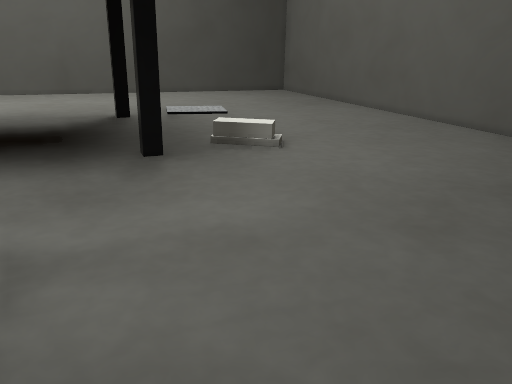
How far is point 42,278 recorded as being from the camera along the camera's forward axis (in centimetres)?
69.1

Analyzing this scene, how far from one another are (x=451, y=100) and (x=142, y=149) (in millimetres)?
1672

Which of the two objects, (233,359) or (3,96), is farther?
(3,96)

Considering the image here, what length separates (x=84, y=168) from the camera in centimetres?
131.3

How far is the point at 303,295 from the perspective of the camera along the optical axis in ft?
2.160

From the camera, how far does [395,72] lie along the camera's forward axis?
2602 mm

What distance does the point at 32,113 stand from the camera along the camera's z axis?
233.7cm

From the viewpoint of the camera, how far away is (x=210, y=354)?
52.8 centimetres

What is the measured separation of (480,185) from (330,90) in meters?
2.197

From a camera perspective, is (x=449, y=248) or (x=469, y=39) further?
(x=469, y=39)

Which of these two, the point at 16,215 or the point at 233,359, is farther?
the point at 16,215

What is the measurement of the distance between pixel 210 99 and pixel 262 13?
112.6 cm

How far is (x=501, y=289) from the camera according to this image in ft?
2.253

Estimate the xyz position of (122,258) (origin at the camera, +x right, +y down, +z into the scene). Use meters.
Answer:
(-0.243, 0.121, 0.762)

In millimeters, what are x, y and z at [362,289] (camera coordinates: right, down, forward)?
(172, 158, 678)

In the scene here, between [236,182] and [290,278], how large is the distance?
542 millimetres

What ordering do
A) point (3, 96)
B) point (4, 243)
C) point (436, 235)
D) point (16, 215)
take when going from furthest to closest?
point (3, 96) → point (16, 215) → point (436, 235) → point (4, 243)

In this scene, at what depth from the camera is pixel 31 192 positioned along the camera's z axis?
109.1 centimetres

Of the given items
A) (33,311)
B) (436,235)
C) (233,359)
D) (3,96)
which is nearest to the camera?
(233,359)

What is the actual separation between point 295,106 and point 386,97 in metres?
0.592

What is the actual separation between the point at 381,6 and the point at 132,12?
1876mm

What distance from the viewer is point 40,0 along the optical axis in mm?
3041

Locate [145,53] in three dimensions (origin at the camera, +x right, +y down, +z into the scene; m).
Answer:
(-0.360, -0.451, 1.363)
